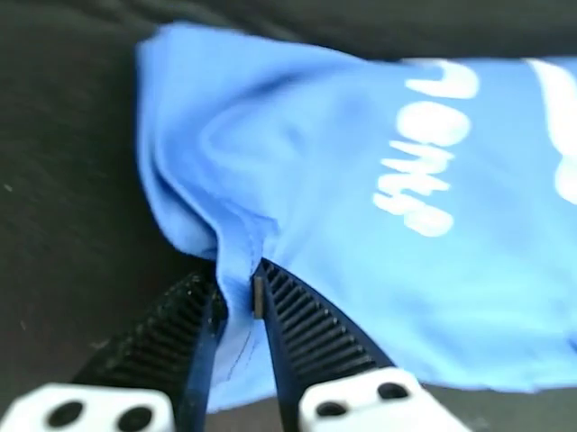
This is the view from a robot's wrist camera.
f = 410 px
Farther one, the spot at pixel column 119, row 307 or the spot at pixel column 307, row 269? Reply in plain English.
Between the spot at pixel column 307, row 269 and the spot at pixel column 119, row 307, the one that lies farther from the camera is the spot at pixel column 119, row 307.
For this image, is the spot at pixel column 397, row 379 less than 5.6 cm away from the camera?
No
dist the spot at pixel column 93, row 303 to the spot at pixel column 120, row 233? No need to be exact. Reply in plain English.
A straight line from the spot at pixel column 93, row 303 to the spot at pixel column 120, row 233 would be 4 cm long.
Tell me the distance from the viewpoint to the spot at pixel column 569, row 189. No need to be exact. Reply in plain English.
The spot at pixel column 569, row 189 lies at roughly 15 cm from the camera.
